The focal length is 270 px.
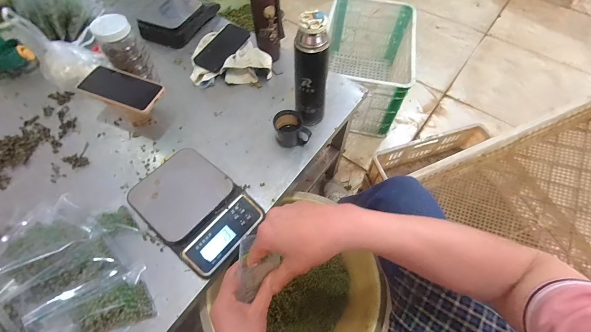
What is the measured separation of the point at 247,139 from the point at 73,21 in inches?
25.56

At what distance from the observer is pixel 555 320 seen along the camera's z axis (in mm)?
223

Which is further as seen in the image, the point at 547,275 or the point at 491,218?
the point at 491,218

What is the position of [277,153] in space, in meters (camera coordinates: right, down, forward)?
(-0.039, -0.028, 0.596)

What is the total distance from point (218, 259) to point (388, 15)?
52.07 inches

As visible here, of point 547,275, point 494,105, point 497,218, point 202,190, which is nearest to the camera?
point 547,275

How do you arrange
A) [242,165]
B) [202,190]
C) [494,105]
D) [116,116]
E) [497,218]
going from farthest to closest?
[494,105], [497,218], [116,116], [242,165], [202,190]

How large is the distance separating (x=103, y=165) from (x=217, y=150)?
9.62 inches

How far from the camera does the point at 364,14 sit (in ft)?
4.274

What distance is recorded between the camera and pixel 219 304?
13.55 inches

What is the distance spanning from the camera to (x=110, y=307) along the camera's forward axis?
39.7 cm

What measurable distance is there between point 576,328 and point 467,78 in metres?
1.528

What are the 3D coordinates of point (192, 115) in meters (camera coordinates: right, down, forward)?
(-0.250, -0.123, 0.656)

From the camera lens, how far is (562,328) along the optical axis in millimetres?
217

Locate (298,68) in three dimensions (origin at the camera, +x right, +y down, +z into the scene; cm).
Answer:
(0.5, -18.5, 51.3)

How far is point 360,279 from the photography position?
0.624m

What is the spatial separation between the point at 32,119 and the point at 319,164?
0.754 m

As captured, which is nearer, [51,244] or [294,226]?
[294,226]

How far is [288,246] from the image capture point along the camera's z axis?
274 millimetres

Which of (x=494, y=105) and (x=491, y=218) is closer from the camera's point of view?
(x=491, y=218)

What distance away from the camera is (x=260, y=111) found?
2.178 feet

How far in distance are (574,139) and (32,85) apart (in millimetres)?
1565

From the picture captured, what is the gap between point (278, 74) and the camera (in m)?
0.723
